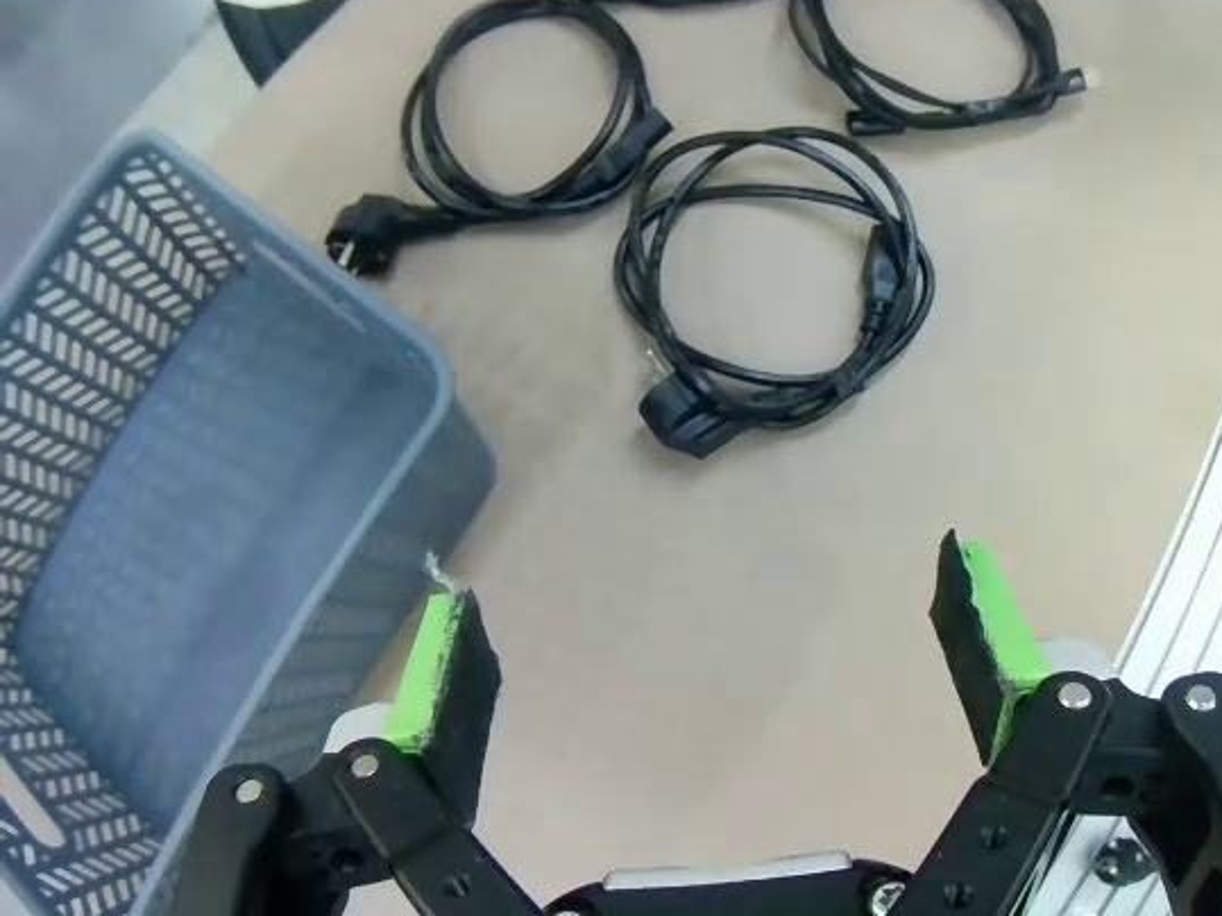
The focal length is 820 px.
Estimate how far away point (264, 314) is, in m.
0.40
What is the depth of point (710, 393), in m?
0.37
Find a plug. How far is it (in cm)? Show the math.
Location: (683, 418)
Edges: (648, 390), (718, 448)
Size in pixels = √((718 - 648)² + (448 - 390)²) = 91 px
Real size ≈ 4.2 cm
Depth = focal length × real size / size in pixels = 820 × 4.2 / 91 = 37.8 cm
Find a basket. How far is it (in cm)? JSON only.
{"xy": [243, 452], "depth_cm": 37.8}
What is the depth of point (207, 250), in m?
0.38
